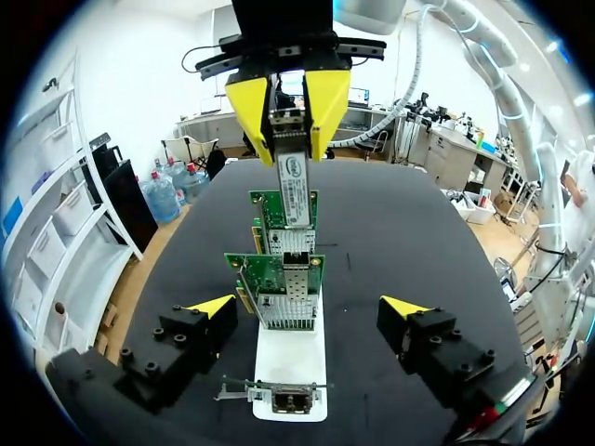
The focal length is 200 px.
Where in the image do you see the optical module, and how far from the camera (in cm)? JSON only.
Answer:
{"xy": [293, 181], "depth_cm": 10.4}

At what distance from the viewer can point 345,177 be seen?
1.697 ft

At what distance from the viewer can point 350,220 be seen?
382 mm

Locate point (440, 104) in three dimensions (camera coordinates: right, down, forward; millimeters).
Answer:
(2041, -1879, 2021)

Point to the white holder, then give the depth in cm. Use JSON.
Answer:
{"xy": [290, 357], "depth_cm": 18.8}

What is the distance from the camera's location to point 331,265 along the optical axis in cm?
30.0

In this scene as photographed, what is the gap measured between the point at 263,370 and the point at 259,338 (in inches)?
1.62

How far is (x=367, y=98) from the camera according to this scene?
207.9 cm

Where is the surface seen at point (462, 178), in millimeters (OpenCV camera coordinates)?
(1619, -504, 1511)

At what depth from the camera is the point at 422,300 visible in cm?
24.5

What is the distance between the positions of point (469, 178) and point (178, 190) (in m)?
2.97

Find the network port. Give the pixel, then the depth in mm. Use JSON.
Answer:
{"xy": [296, 275], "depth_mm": 122}

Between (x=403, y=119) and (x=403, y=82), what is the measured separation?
2.411 ft

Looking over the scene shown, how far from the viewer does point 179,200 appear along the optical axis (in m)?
1.59

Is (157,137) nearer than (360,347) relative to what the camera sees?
No

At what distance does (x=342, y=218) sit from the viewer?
0.39 m

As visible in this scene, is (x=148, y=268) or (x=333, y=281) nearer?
(x=333, y=281)

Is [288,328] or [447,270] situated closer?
[288,328]

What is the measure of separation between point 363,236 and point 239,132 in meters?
3.04

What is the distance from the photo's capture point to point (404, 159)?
7.289 ft
